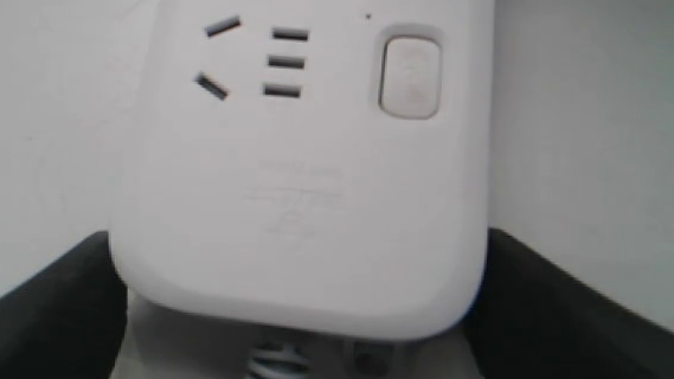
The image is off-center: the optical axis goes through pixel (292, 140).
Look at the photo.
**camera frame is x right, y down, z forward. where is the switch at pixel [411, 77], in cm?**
(2.2, -1.1, 10.6)

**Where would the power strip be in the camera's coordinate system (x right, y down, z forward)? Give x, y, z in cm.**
(0.2, 0.9, 9.9)

